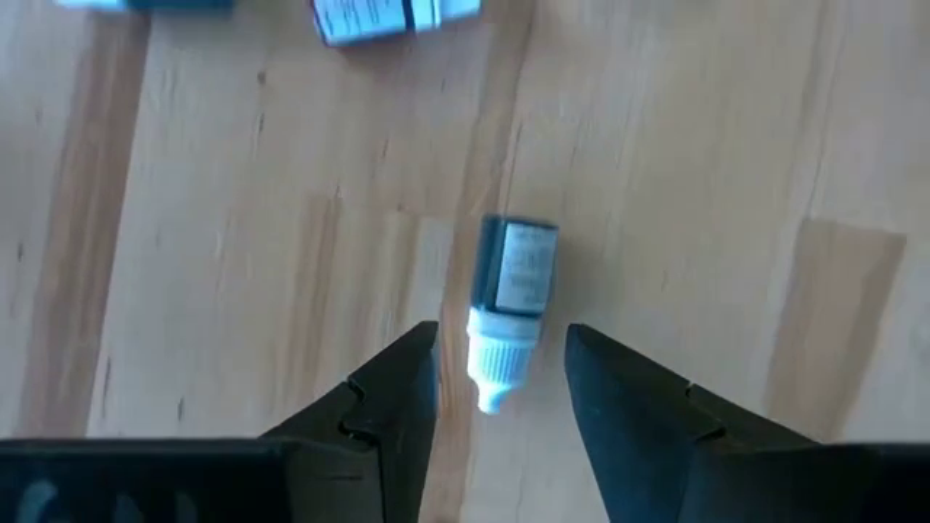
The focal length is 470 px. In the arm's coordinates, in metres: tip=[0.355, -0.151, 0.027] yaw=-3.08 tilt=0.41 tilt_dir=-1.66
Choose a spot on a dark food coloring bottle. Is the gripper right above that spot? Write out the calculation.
Dark food coloring bottle: pixel (516, 268)
Spot straight below the gripper: (511, 347)
Offset right in the picture ≈ 0.001 m
Offset up in the picture ≈ 0.018 m
Picture right, in the arm's axes = (cos(yaw), sin(yaw)) = (cos(-3.08), sin(-3.08)) = (-0.998, -0.062)
Picture up, in the arm's axes = (-sin(yaw), cos(yaw)) = (0.062, -0.998)
Move = offset right · picture right + offset up · picture up = 0.001 · (-0.998, -0.062) + 0.018 · (0.062, -0.998) = (0.000, -0.018) m
New position = tip + move = (0.355, -0.151) + (0.000, -0.018) = (0.355, -0.169) m
Distance to move = √(0.000² + (-0.018)²) = 0.018 m
Lined up (within 0.02 m)? 0.018 < 0.02, so yes
